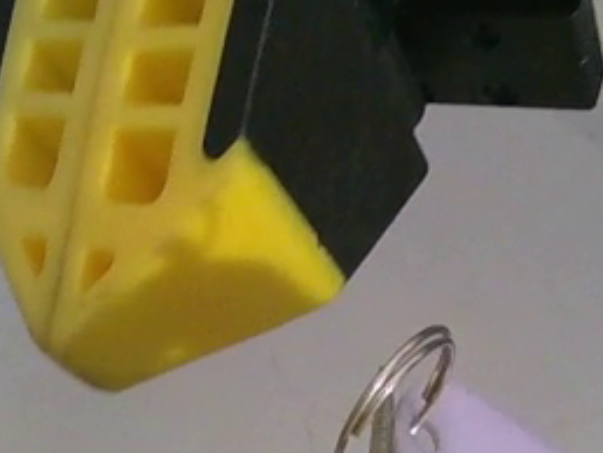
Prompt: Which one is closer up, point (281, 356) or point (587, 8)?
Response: point (587, 8)

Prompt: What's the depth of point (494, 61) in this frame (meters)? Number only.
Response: 0.157

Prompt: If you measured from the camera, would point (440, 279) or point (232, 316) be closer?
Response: point (232, 316)

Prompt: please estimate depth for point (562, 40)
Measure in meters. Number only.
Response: 0.148

